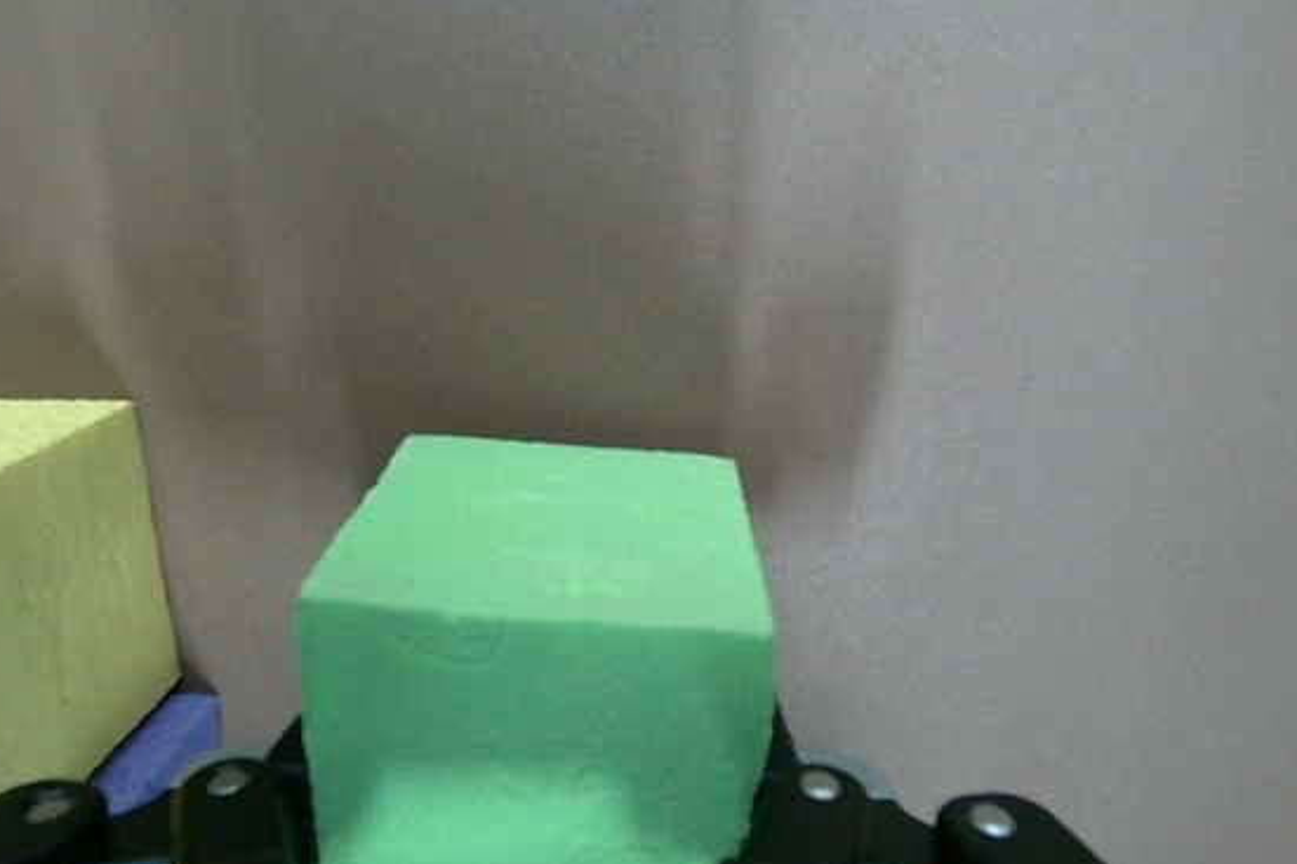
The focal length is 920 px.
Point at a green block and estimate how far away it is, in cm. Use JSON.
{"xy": [537, 629], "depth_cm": 11.0}
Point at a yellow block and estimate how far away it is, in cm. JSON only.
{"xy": [8, 608], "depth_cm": 14.8}
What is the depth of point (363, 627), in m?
0.111
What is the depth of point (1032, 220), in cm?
16.0
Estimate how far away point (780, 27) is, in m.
0.155
